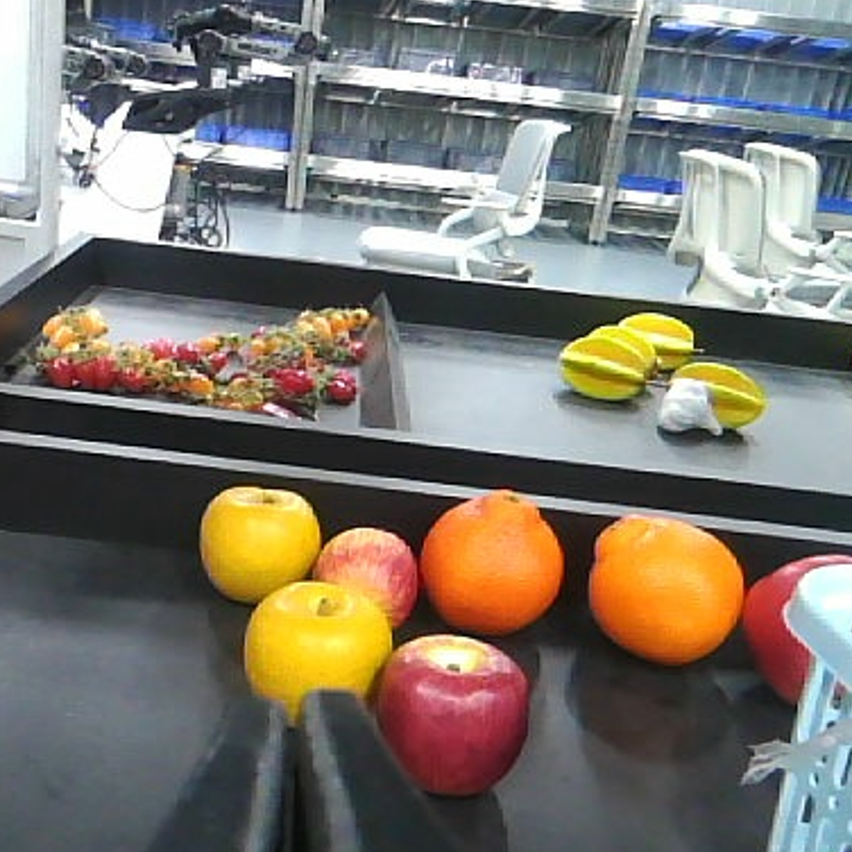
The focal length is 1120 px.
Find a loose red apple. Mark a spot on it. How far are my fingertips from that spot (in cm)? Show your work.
Where the fingertips would meet: pixel (296, 771), depth ≈ 12.0 cm
Loose red apple: pixel (456, 712), depth ≈ 55.9 cm
Forward = object depth − fingertip depth = 55.9 − 12.0 = 43.9 cm
Right of the fingertips ≈ 8.1 cm
Down from the fingertips ≈ 8.0 cm
Distance = √(forward² + right² + down²) = √(43.9² + 8.1² + 8.0²) = 45.4 cm
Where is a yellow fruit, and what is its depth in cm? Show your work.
Position in the image: (320, 646)
Opposite edges: (246, 666), (391, 620)
Apparent size = √((391 − 246)² + (666 − 620)²) = 152 px
Real size ≈ 8.6 cm
Distance = focal length × real size ÷ apparent size = 1120 × 8.6 ÷ 152 = 63.4 cm
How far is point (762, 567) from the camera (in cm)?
80.3
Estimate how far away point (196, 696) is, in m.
0.650
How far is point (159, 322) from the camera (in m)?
1.442
